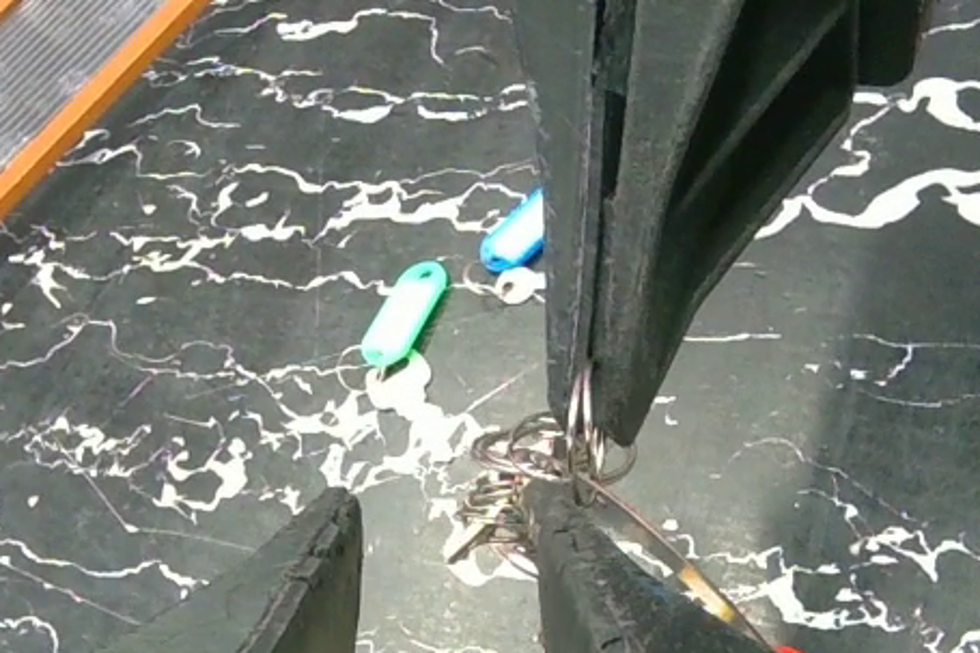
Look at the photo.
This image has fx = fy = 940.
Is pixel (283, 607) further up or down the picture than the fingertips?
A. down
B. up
A
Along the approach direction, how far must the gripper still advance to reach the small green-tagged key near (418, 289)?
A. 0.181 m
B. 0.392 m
A
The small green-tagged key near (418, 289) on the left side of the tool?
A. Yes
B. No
A
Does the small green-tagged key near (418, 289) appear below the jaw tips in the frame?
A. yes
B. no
B
